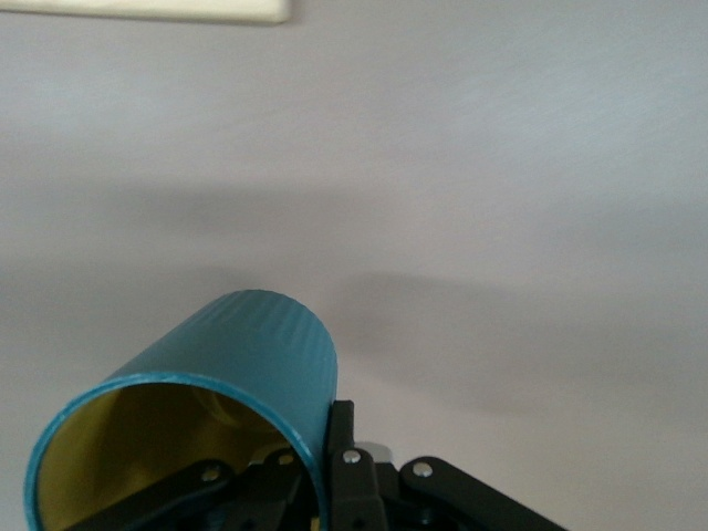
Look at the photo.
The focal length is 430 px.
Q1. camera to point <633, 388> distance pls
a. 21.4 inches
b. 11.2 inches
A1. b

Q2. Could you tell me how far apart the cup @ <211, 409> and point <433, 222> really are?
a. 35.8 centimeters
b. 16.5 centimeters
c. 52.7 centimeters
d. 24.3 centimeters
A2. b

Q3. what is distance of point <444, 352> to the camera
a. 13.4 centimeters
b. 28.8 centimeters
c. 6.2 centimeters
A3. b

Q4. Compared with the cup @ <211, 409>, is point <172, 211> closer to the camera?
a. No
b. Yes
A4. a

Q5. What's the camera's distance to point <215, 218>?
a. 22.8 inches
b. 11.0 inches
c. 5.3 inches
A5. b

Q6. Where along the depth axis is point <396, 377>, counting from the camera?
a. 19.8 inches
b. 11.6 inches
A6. b

